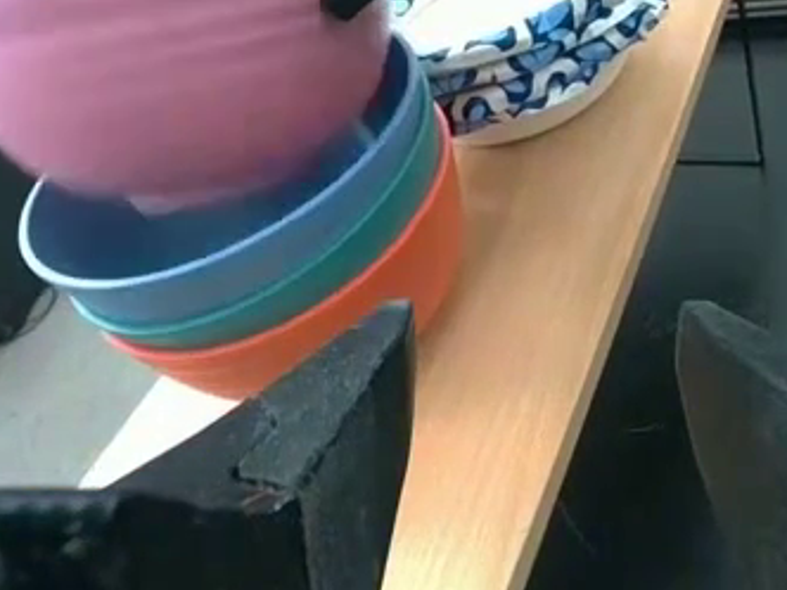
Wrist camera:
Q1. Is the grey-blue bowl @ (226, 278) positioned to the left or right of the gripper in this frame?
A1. Left

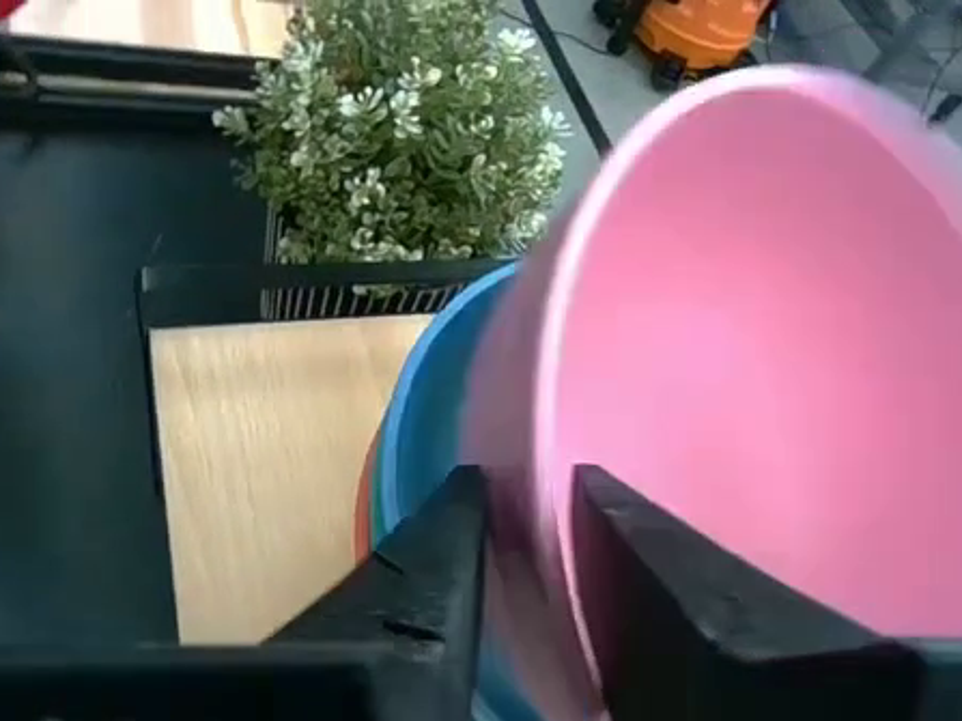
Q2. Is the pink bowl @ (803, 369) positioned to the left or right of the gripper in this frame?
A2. Right

